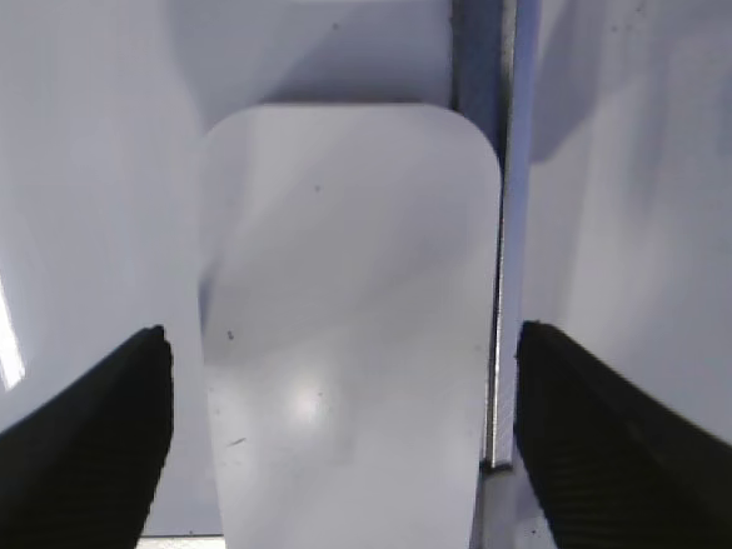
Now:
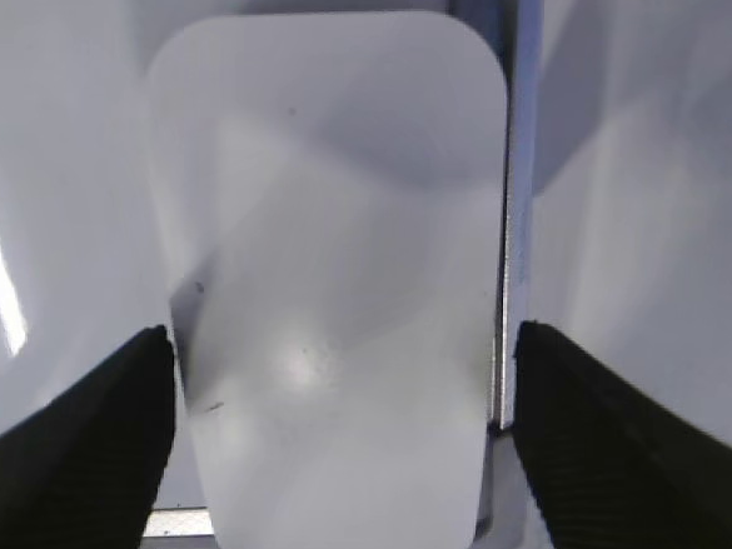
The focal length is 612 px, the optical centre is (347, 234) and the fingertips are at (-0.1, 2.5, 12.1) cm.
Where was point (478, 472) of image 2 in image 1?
[470, 505]
